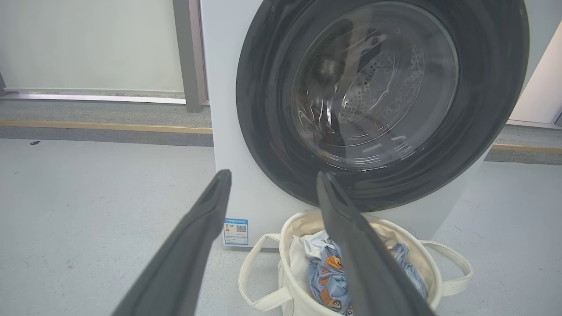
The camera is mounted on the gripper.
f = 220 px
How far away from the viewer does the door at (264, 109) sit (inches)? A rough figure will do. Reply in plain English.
The door at (264, 109) sits about 16 inches away.

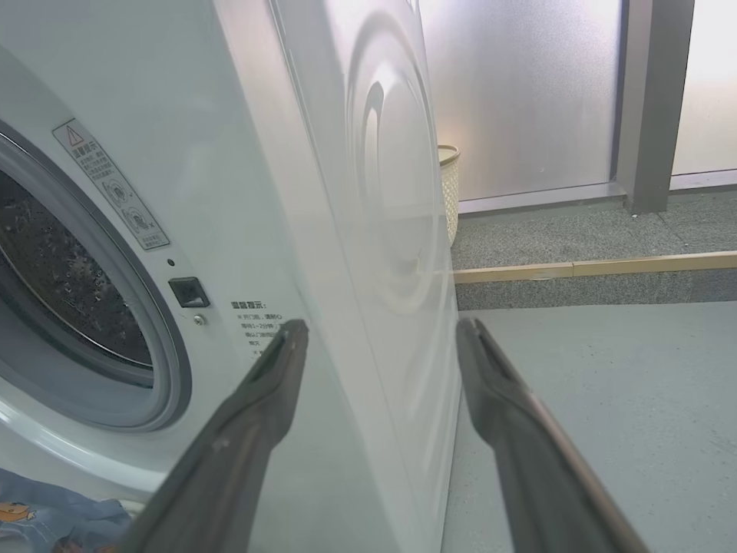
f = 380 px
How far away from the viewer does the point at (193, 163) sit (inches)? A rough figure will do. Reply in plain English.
The point at (193, 163) sits about 7 inches away.

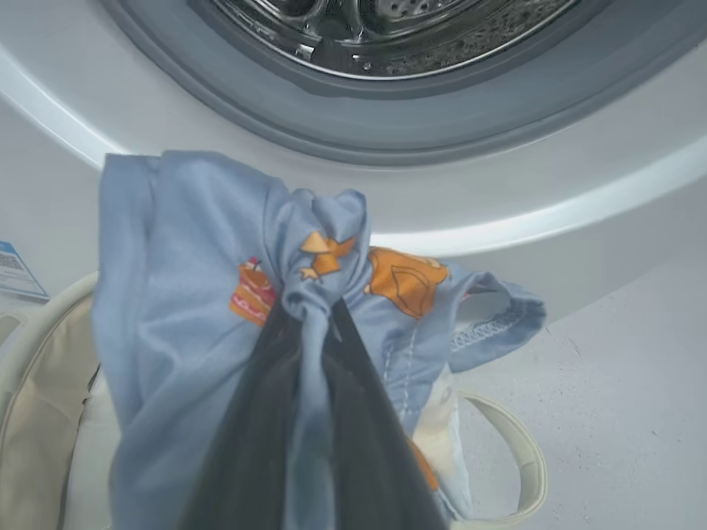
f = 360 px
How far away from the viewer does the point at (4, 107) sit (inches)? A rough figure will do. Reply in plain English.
The point at (4, 107) sits about 7 inches away.

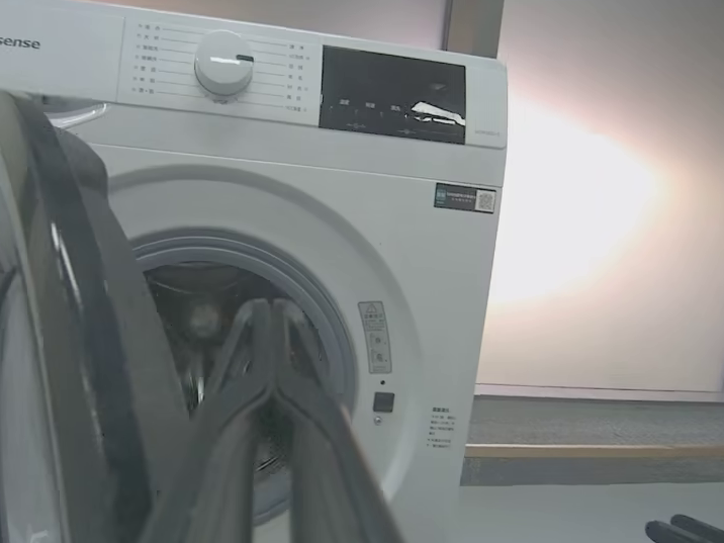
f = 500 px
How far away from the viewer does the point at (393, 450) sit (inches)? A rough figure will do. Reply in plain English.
The point at (393, 450) sits about 22 inches away.

